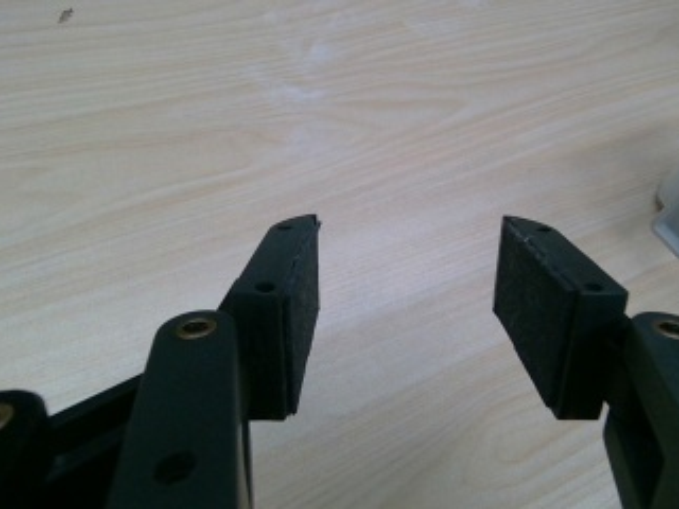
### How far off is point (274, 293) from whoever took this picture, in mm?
79 mm

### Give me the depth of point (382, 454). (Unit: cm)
15.3 cm

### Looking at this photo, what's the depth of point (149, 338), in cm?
17.3 cm

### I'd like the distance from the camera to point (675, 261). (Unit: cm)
20.4 cm

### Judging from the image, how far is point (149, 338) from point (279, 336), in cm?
11.0 cm

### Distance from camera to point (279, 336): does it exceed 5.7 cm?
Yes

